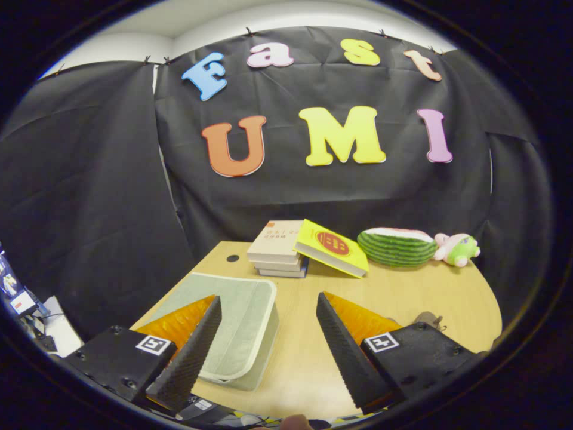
estimated 3D distance, the table at (416, 292) to point (408, 134) ... 0.773 m
the stacked books at (277, 248) camera distance ... 0.629 m
distance camera to the yellow book at (332, 246) ... 0.639 m
the melon toy at (397, 246) depth value ... 0.567 m
depth reading for the storage box at (237, 322) ... 0.268 m
closer: point (153, 247) or the table at (416, 292) ... the table at (416, 292)
range to point (299, 355) ... 0.325 m
depth of point (242, 82) ... 0.791 m
